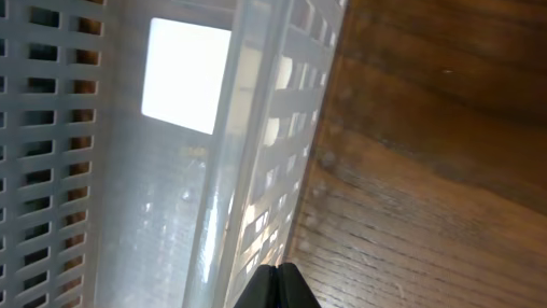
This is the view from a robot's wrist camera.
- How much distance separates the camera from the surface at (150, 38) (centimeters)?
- 16.2 centimetres
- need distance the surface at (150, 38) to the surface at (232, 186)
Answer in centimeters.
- 7.8 centimetres
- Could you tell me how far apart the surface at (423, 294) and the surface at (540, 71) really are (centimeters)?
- 9.0 centimetres
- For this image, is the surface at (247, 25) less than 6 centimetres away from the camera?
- No
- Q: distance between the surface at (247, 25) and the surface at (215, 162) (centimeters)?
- 6.1 centimetres
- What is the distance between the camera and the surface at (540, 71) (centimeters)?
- 11.3 centimetres
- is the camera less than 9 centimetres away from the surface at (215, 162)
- No
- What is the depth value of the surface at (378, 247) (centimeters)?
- 14.1 centimetres
